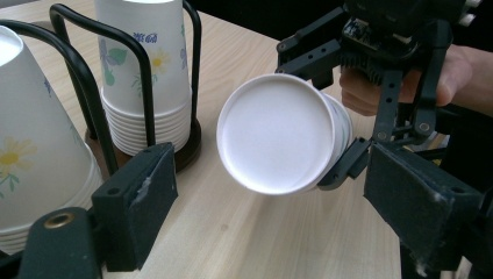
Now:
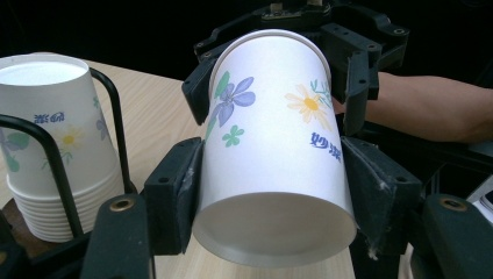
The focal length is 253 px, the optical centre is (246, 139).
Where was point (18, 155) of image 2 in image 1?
[114, 70]
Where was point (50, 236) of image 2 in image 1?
[129, 150]
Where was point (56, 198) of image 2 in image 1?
[140, 116]
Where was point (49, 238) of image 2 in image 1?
[128, 152]
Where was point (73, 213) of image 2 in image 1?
[152, 133]
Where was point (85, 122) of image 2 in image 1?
[172, 48]
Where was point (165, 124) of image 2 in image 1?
[229, 70]
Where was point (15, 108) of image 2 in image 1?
[119, 24]
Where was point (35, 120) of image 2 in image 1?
[133, 38]
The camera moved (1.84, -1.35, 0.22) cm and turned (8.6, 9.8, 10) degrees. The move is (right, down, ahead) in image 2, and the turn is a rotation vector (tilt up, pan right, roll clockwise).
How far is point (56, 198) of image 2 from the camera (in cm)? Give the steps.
In image 1: (140, 116)
Lens distortion: small
Corrected for the turn = (140, 116) rotated by (-8.6, -9.8, -10) degrees = (85, 178)
Disparity in x = 85 - 56 = 29 px
Pixels from centre = 85 - 246 = -161 px
Depth = (focal length · move right - pixels from centre · move ahead) / disparity = (253 · 1.84 - (-161) · 0.22) / 29 = (465.52 - (-35.42)) / 29 = 500.94 / 29 = 17.3 cm
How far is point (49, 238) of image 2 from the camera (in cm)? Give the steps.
In image 1: (128, 152)
Lens distortion: small
Corrected for the turn = (128, 152) rotated by (-8.6, -9.8, -10) degrees = (74, 221)
Disparity in x = 74 - 49 = 25 px
Pixels from centre = 74 - 246 = -172 px
Depth = (focal length · move right - pixels from centre · move ahead) / disparity = (253 · 1.84 - (-172) · 0.22) / 25 = (465.52 - (-37.84)) / 25 = 503.36 / 25 = 20.1 cm
